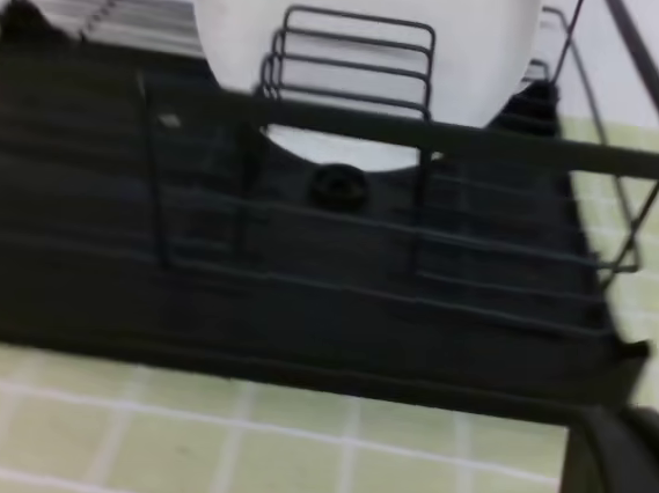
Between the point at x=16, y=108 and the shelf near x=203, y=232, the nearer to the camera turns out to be the shelf near x=203, y=232.
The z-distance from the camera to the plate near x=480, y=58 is 39 cm.
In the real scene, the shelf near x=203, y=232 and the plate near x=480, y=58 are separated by 18 cm, point to point.
